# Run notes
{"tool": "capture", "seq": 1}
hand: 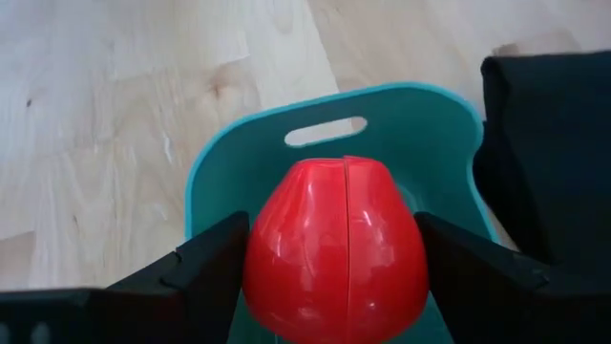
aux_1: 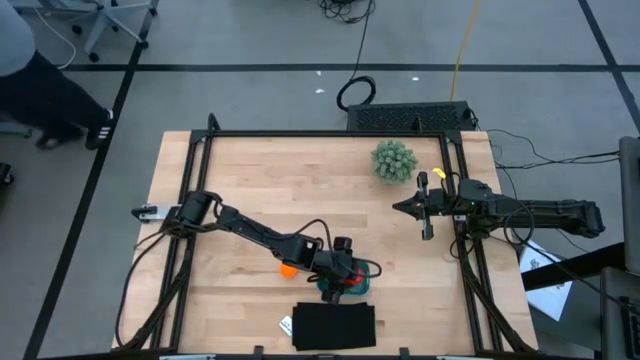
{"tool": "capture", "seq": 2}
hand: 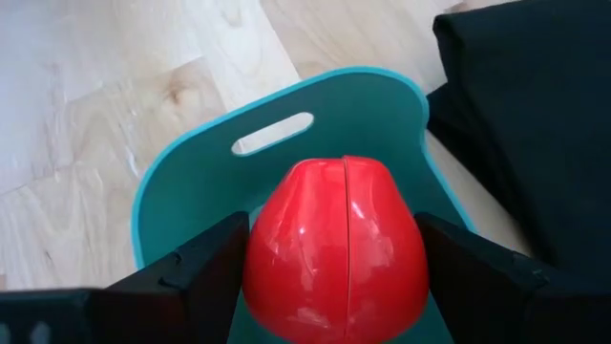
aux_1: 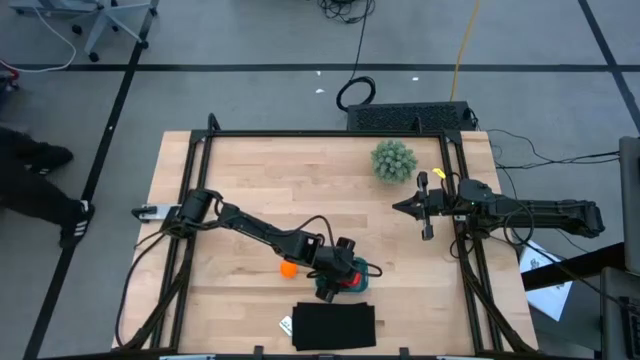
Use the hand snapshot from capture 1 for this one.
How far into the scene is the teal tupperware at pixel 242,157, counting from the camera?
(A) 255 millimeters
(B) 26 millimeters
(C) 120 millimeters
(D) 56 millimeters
(C)
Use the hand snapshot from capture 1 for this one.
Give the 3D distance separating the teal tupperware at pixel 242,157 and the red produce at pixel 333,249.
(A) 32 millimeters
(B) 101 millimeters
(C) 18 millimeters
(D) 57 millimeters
(D)
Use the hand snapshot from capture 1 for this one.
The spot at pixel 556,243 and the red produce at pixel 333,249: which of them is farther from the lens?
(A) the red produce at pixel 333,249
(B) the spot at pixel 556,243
(B)
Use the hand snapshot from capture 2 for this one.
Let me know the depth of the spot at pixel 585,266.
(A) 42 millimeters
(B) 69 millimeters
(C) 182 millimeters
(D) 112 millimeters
(D)
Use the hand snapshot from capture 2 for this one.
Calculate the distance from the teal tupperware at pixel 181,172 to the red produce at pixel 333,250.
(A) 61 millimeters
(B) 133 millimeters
(A)
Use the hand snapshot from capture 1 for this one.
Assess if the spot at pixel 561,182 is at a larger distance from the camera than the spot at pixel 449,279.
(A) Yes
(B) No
(A)
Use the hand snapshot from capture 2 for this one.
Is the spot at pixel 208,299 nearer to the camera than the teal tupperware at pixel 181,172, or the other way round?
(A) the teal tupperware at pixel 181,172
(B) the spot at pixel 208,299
(B)
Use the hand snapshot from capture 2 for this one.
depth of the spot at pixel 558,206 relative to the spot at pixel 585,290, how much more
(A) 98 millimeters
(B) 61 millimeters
(B)
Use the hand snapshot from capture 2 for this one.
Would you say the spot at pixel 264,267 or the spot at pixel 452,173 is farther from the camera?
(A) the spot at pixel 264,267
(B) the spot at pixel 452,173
(B)
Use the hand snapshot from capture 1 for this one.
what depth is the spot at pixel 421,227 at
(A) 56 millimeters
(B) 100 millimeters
(B)
